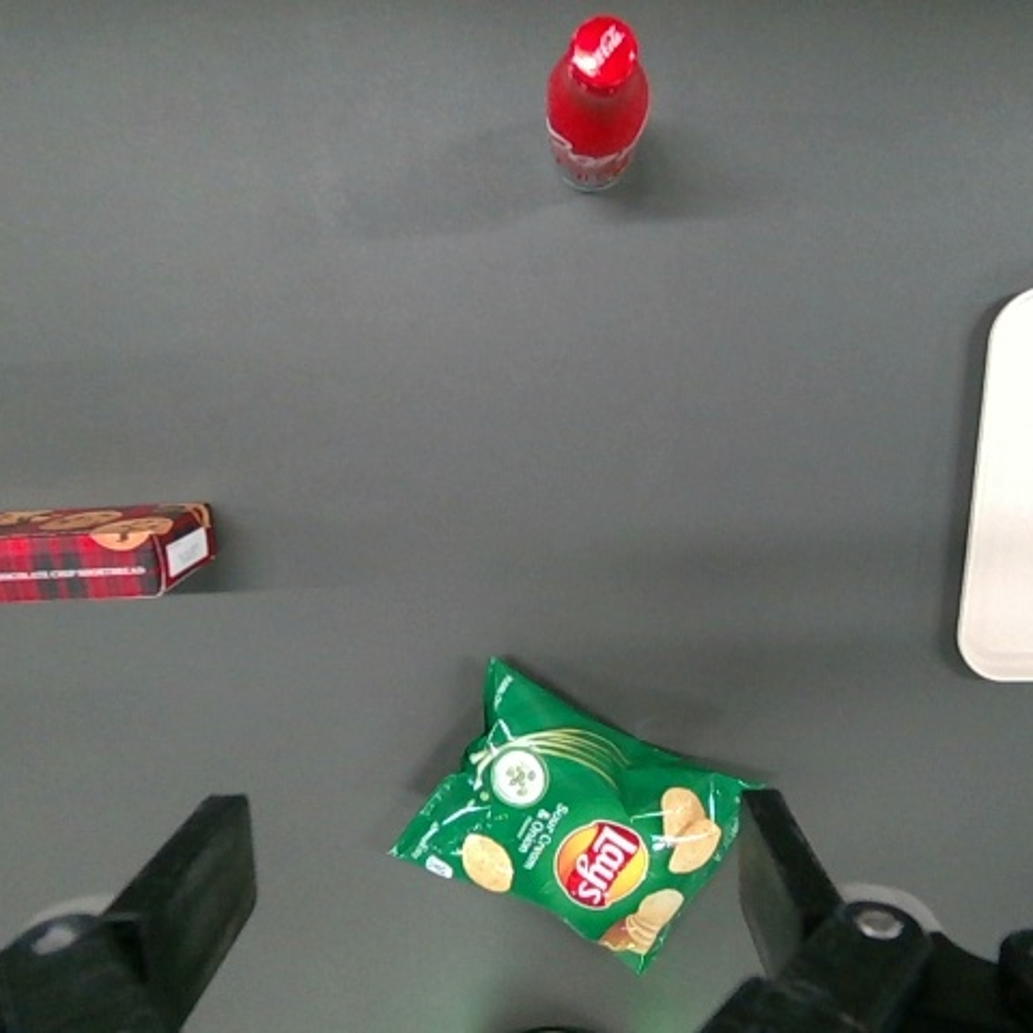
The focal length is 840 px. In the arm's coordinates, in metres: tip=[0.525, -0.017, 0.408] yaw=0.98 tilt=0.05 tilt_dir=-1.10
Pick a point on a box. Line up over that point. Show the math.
Box: at (130, 549)
Going straight down, the gripper lands at: (543, 480)
Gap right in the picture ≈ -0.235 m
Gap up in the picture ≈ -0.024 m
Picture right, in the arm's axes = (cos(yaw), sin(yaw)) = (cos(0.98), sin(0.98)) = (0.557, 0.830)
Picture up, in the arm's axes = (-sin(yaw), cos(yaw)) = (-0.830, 0.557)
Move = gap right · picture right + gap up · picture up = -0.235 · (0.557, 0.830) + (-0.024) · (-0.830, 0.557) = (-0.111, -0.208) m
New position = tip + move = (0.525, -0.017) + (-0.111, -0.208) = (0.414, -0.225) m
Distance to move = √((-0.111)² + (-0.208)²) = 0.236 m
Lined up before the move (within 0.02 m)? 0.236 ≥ 0.02, so no
